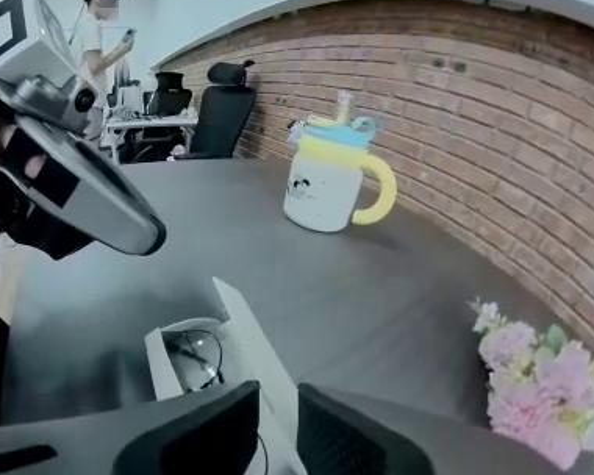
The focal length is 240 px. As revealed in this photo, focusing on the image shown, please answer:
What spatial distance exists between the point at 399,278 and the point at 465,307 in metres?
0.11

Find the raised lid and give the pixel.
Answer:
(243, 336)

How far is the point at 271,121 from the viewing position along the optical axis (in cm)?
125.3

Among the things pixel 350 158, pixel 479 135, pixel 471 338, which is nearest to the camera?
pixel 471 338

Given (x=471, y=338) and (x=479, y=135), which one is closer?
(x=471, y=338)

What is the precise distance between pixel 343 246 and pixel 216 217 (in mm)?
202

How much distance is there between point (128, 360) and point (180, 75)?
2.51 m

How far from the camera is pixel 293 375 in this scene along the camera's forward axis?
0.16 m

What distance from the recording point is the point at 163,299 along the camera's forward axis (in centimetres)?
19.7

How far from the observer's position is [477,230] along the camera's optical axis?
0.61 m

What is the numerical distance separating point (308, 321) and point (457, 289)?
268mm

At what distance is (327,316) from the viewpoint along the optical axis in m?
0.23

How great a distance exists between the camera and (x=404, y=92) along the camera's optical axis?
2.325ft

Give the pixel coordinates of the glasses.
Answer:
(193, 360)

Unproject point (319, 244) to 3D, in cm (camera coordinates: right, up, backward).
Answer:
(3.4, -1.0, -35.2)

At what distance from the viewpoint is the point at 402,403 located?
0.16 m

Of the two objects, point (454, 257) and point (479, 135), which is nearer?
point (454, 257)

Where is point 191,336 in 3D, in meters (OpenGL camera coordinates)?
(-0.084, -0.078, -0.166)

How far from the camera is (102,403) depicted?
103 mm
